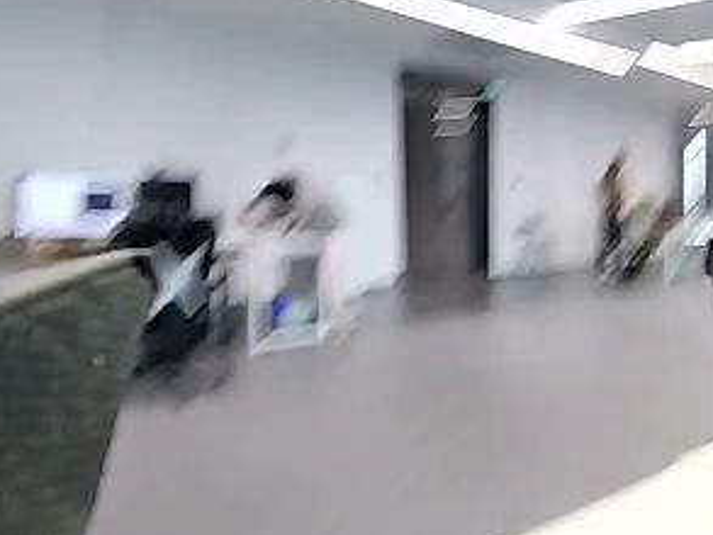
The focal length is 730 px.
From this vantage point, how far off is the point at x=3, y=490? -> 2.7 inches
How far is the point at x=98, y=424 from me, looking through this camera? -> 3.2 inches
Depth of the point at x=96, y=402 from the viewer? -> 3.2 inches
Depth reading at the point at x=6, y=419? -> 2.6 inches
